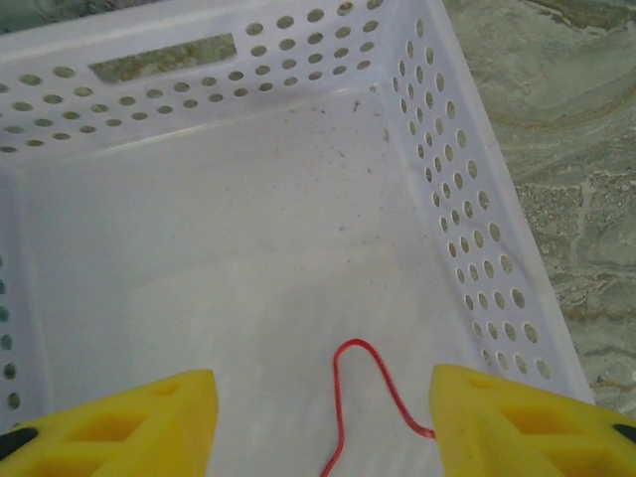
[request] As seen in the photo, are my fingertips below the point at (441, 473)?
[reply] no
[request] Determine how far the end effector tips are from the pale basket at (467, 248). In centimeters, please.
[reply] roughly 14.1 cm
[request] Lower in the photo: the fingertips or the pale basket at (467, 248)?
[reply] the fingertips
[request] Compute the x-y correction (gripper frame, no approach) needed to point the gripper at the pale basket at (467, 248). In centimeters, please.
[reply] right 7.9 cm and down 2.1 cm
